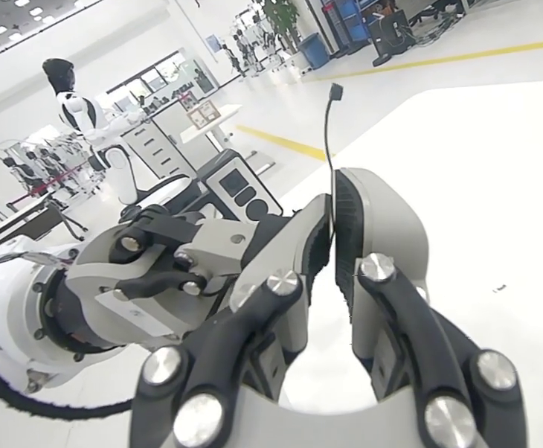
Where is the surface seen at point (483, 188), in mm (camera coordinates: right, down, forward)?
(266, -44, 371)

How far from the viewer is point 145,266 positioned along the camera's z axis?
168 mm

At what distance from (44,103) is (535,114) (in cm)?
751.4

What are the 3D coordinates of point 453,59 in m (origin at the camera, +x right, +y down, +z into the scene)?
(1.602, -1.456, 2.538)

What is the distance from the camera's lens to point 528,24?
218.6 cm

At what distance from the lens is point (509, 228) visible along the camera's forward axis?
1.019 feet

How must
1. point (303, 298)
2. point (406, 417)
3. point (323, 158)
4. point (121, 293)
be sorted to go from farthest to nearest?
point (323, 158), point (121, 293), point (303, 298), point (406, 417)

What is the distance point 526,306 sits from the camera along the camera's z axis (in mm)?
250

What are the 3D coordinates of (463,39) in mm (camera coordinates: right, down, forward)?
(1861, -1796, 2753)

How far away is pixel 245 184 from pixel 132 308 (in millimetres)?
118

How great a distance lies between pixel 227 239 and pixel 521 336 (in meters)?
0.245

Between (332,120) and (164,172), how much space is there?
6.607ft

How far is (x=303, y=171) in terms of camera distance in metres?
2.567

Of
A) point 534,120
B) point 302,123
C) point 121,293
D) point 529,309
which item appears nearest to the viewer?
point 121,293

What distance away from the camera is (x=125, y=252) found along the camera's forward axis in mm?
171

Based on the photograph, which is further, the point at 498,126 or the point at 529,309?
the point at 498,126

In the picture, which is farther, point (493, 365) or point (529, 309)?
point (529, 309)

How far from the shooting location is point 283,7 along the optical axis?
505.1 cm

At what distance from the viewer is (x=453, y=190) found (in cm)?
40.3

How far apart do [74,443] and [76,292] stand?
1899 mm

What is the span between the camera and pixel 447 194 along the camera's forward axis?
40.4 centimetres

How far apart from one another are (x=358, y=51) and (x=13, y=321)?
215.98 inches

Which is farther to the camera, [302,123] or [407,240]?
[302,123]
